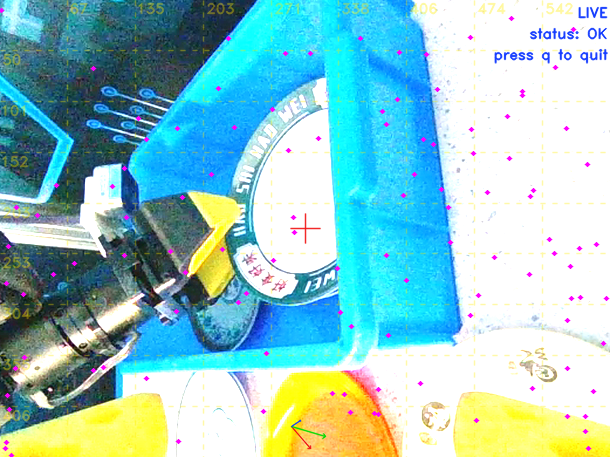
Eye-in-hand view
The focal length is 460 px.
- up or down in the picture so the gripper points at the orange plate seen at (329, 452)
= down
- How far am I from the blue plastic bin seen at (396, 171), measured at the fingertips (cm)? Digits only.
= 17.5
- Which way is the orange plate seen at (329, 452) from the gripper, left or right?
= right
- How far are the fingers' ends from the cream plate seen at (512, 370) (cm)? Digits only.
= 18.1
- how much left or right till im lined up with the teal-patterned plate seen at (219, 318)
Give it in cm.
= left 9.1
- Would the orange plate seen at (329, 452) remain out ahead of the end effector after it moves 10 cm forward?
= yes
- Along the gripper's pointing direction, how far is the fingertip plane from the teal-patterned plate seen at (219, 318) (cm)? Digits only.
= 33.2
